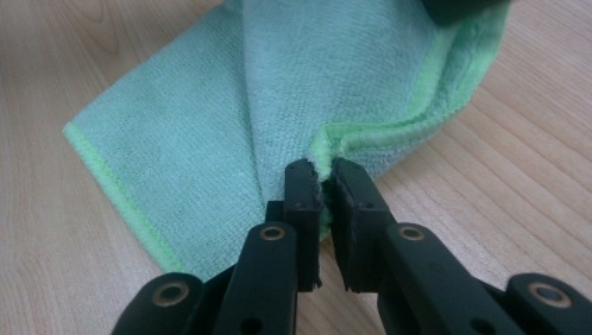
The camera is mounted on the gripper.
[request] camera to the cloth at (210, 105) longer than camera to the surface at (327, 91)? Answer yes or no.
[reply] yes
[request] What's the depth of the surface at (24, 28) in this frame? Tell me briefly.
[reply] The z-distance from the camera to the surface at (24, 28) is 0.209 metres.
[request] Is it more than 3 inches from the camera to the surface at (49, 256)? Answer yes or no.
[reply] yes
